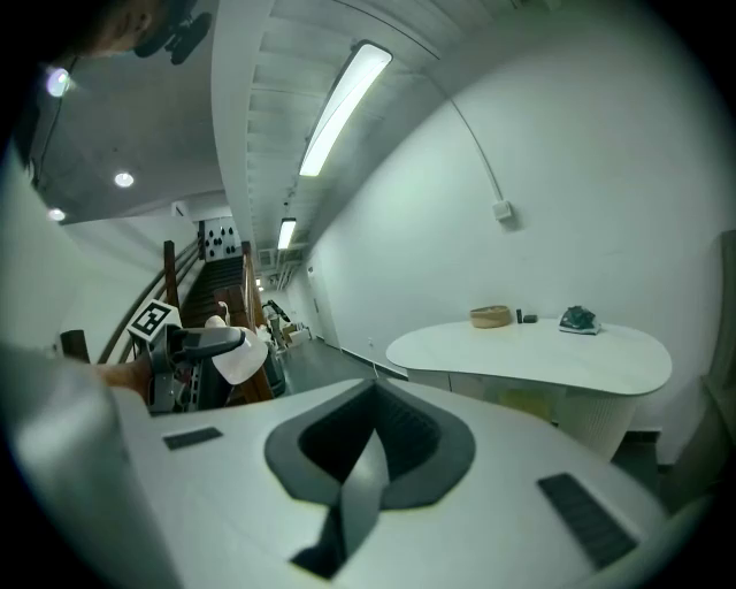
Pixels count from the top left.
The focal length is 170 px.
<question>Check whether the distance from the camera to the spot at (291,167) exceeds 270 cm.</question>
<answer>No.</answer>
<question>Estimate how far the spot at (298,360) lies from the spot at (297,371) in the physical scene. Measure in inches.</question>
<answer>~24.2 in.</answer>
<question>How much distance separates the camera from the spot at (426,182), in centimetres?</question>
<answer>~108.4 cm.</answer>
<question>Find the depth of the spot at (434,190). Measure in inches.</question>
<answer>~41.5 in.</answer>
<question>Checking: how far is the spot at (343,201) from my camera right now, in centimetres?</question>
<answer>~208.3 cm.</answer>
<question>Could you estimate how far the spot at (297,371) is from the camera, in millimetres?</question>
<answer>~2870 mm.</answer>
